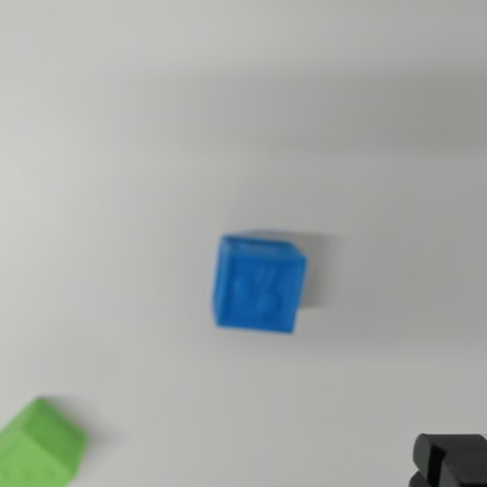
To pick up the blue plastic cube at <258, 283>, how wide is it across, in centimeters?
About 5.8 cm.

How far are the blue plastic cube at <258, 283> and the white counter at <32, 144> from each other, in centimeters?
About 18.7 cm.

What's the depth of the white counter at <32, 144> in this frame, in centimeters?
About 42.6 cm.

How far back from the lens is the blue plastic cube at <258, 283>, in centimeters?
About 40.4 cm.

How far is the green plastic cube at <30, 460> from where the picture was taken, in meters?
About 0.432 m.

